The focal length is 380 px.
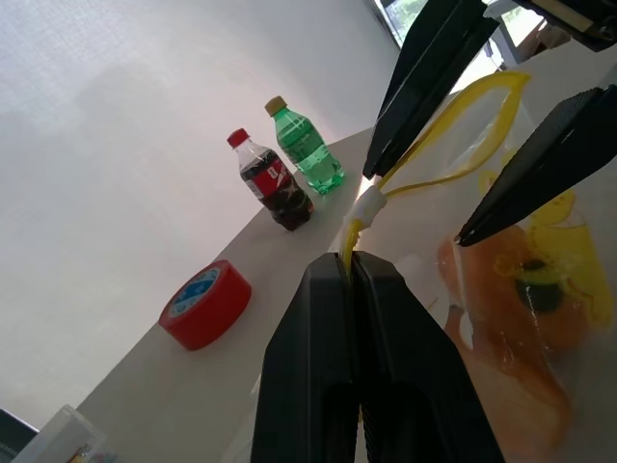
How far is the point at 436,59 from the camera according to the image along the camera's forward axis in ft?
0.333

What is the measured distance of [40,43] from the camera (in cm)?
65.2

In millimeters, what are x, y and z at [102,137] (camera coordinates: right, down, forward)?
(-386, -181, 714)

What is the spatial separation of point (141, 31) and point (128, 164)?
27.4cm

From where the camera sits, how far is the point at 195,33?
2.710 feet

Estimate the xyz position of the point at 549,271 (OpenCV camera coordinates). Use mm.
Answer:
(113, 18, 175)

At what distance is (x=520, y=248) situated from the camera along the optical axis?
0.172m

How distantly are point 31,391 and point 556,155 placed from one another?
2.665 ft

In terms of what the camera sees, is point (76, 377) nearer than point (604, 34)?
No

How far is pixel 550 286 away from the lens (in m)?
0.175

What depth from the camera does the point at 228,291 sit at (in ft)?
1.507

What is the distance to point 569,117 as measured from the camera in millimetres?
105

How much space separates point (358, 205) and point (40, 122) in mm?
750

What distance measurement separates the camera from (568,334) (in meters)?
0.171

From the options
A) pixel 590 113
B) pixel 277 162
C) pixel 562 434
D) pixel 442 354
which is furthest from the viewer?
pixel 277 162

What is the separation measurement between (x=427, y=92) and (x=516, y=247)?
0.339 ft

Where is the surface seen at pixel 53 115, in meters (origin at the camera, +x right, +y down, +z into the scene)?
(-0.448, -0.209, 0.666)

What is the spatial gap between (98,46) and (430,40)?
31.51 inches

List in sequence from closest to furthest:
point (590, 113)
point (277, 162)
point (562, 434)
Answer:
point (590, 113), point (562, 434), point (277, 162)

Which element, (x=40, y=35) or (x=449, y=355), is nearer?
(x=449, y=355)

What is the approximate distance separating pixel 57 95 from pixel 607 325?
0.817m

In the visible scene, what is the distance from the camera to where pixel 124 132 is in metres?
0.738

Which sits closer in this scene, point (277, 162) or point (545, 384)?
point (545, 384)
